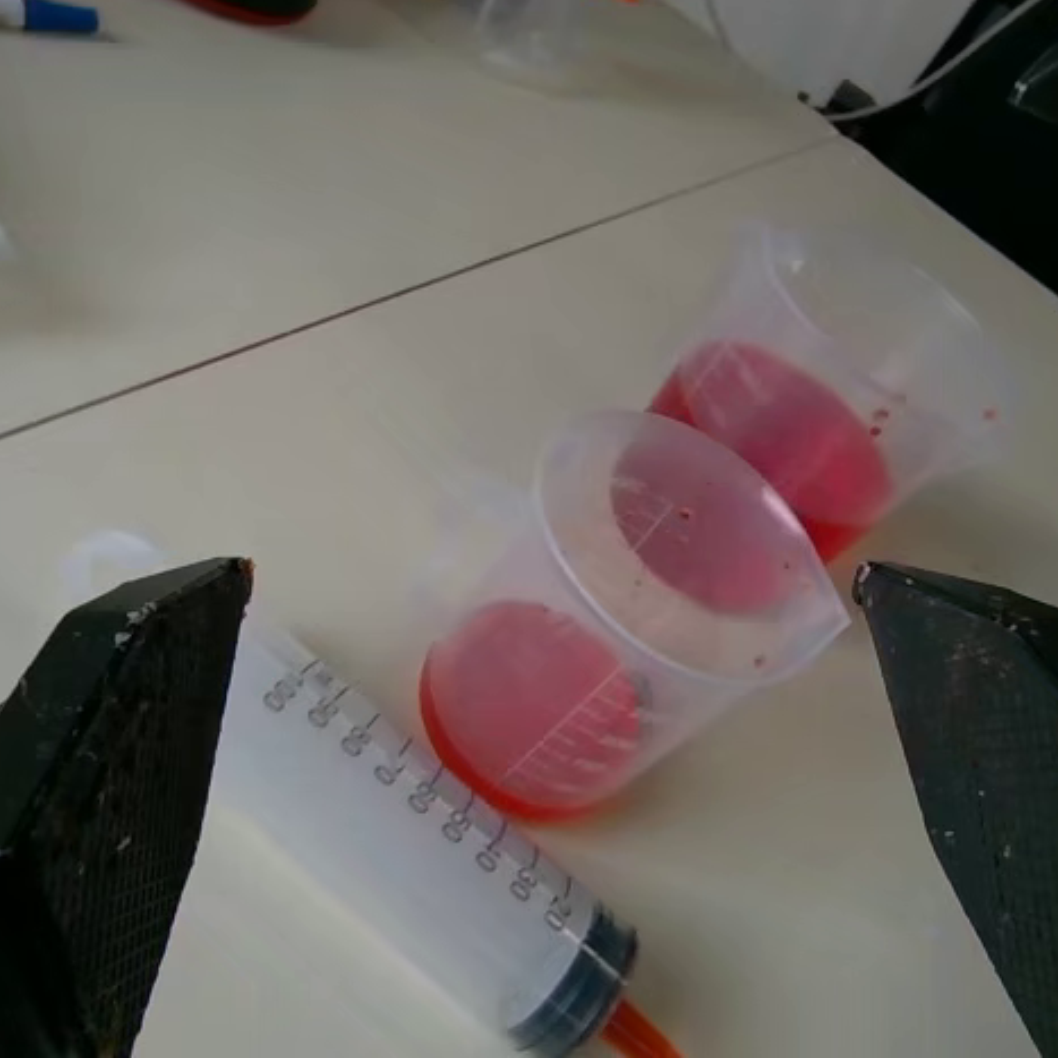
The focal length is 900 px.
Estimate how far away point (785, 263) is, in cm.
31.2
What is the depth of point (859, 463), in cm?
27.5
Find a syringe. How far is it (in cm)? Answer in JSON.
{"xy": [359, 803], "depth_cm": 20.7}
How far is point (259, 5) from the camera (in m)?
0.456
